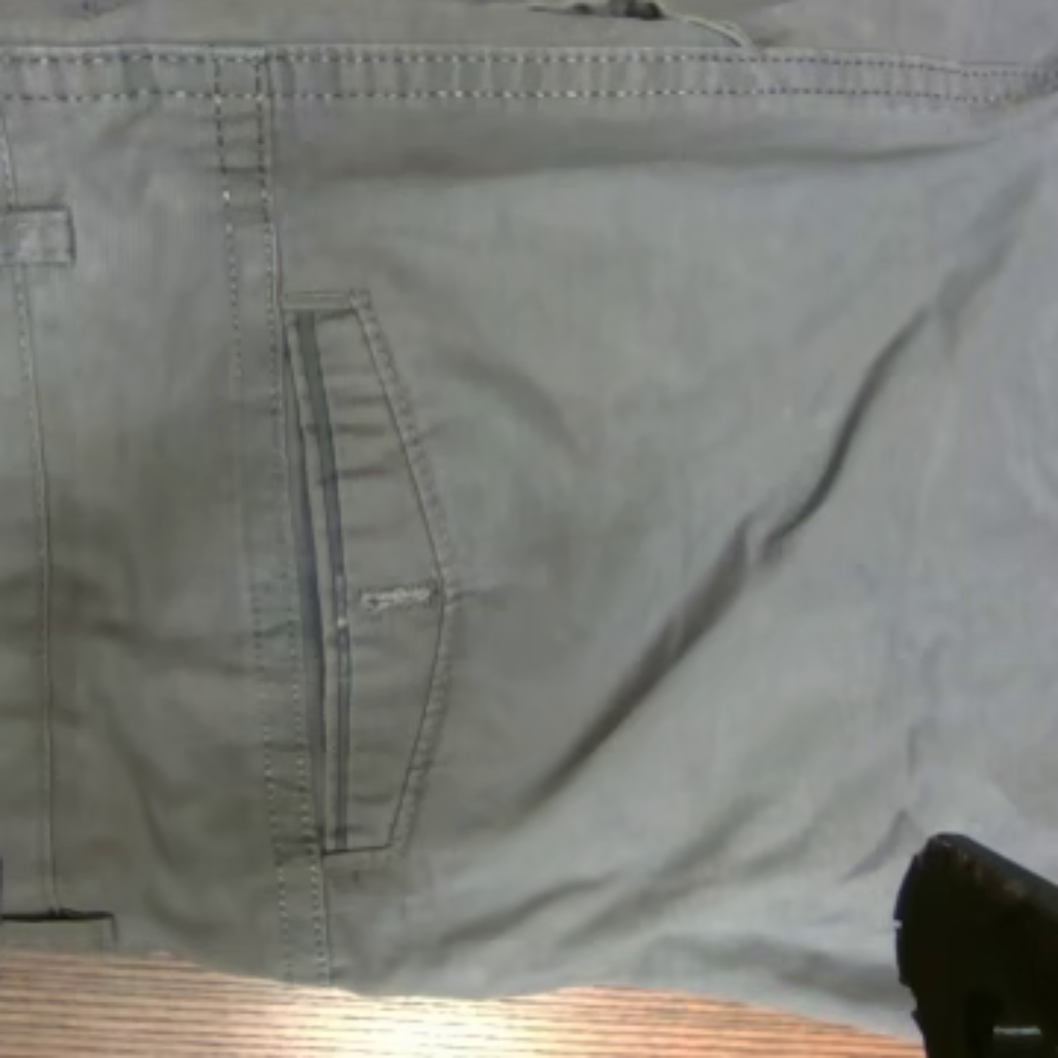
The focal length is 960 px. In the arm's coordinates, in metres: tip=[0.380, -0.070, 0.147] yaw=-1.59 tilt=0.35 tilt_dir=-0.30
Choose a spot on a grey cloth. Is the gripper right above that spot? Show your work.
Grey cloth: at (618, 451)
Where the gripper would land: (393, 590)
Gap right in the image ≈ 0.059 m
Gap up in the image ≈ 0.036 m
Image right, in the arm's axes = (cos(yaw), sin(yaw)) = (cos(-1.59), sin(-1.59)) = (-0.019, -1.000)
Image up, in the arm's axes = (-sin(yaw), cos(yaw)) = (1.000, -0.019)
Move = gap right × image right + gap up × image up = 0.059 × (-0.019, -1.000) + 0.036 × (1.000, -0.019) = (0.035, -0.060) m
Target = tip + move = (0.380, -0.070) + (0.035, -0.060) = (0.415, -0.130) m
Length of the move = √(0.035² + (-0.060)²) = 0.069 m
Lined up (within 0.02 m)? 0.069 ≥ 0.02, so no
